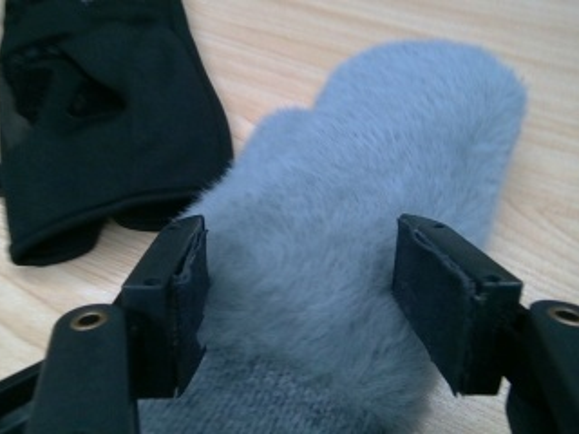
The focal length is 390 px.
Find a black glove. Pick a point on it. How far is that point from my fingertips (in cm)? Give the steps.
Where the fingertips would meet: pixel (298, 239), depth ≈ 11.2 cm
Black glove: pixel (114, 134), depth ≈ 15.1 cm
Ahead = object depth − fingertip depth = 15.1 − 11.2 = 3.9 cm
Right of the fingertips ≈ -6.7 cm
Down from the fingertips ≈ -3.8 cm
Total distance = √(ahead² + right² + down²) = √(3.9² + (-6.7)² + (-3.8)²) = 8.6 cm
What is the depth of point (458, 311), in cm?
6.9
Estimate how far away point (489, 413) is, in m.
0.120
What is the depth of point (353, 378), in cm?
8.8
